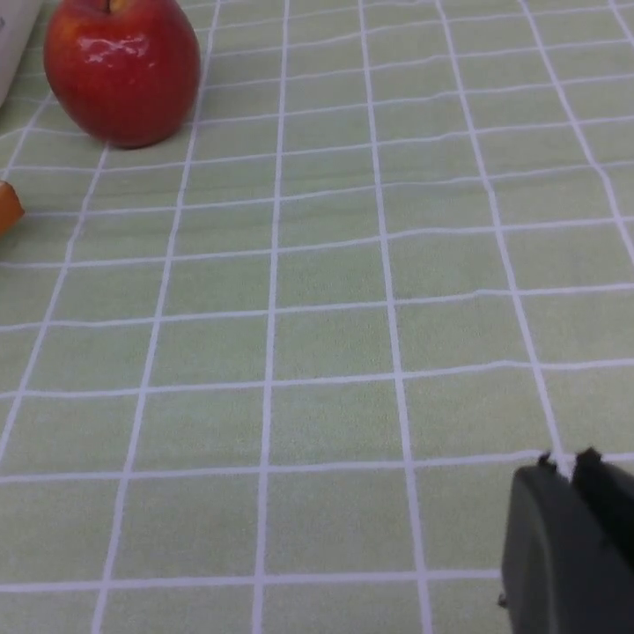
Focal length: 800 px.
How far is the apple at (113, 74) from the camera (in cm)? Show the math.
Actual span ≈ 7.8 cm
Edges: (46, 74), (201, 74)
Apparent span = 201 - 46 = 155 px
Depth = focal length · actual span / apparent span = 800 · 7.8 / 155 = 40.3 cm
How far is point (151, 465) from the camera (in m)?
0.279
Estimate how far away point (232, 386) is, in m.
0.299
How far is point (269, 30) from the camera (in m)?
0.503
